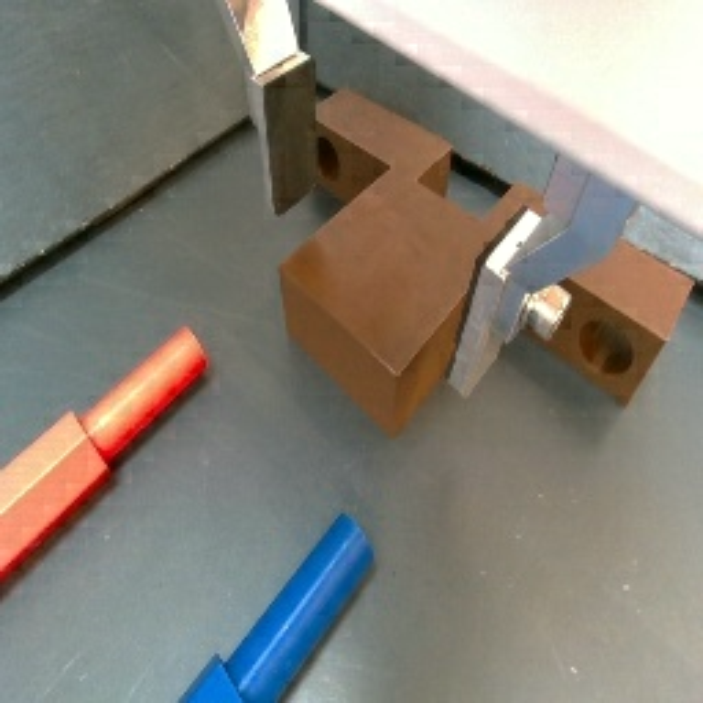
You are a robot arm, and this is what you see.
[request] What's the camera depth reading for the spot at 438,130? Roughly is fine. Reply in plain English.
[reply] The estimated depth of the spot at 438,130 from the camera is 25 cm.
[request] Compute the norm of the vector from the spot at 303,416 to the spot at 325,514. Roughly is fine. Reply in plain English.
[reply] The estimated distance from the spot at 325,514 to the spot at 303,416 is 3 cm.
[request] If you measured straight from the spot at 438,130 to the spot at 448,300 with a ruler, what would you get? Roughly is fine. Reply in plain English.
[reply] The spot at 448,300 lies at a distance from the spot at 438,130 of about 13 cm.
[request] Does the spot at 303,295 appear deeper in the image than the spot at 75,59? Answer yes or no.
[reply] no
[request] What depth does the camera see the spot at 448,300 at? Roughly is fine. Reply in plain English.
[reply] Measured from the camera, the spot at 448,300 is 15 cm away.
